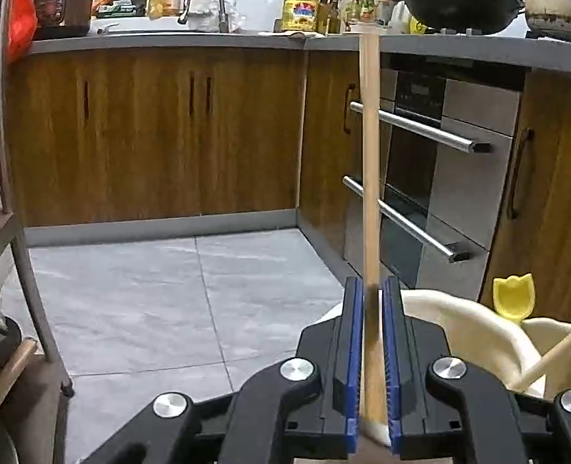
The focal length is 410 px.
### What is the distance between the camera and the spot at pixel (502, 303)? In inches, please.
about 8 inches

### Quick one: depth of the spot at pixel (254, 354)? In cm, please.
about 105 centimetres

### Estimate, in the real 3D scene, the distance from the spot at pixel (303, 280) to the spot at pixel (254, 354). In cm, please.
about 41 centimetres

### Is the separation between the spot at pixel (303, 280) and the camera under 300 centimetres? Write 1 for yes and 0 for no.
1

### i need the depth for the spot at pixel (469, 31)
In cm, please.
about 95 centimetres

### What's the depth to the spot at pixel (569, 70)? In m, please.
about 0.41 metres

